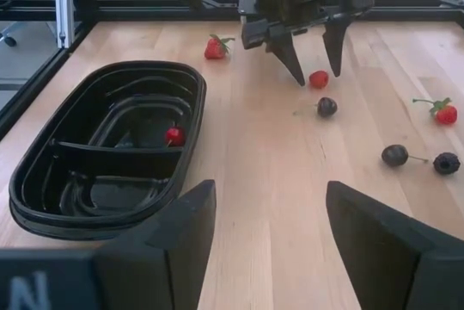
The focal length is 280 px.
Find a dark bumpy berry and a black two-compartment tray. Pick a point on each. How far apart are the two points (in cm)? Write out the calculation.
Dark bumpy berry: pixel (445, 163), depth ≈ 29.7 cm
Black two-compartment tray: pixel (98, 176), depth ≈ 29.6 cm
Difference across the image ≈ 37.3 cm
Depth difference = 29.7 - 29.6 = 0.1 cm
Distance = √(difference across the image² + depth difference²) = √(37.3² + 0.1²) = 37.3 cm
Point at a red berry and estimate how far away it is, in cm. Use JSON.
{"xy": [319, 77], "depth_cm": 40.3}
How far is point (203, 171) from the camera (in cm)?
31.1
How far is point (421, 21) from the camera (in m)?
0.556
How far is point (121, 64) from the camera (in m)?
0.358
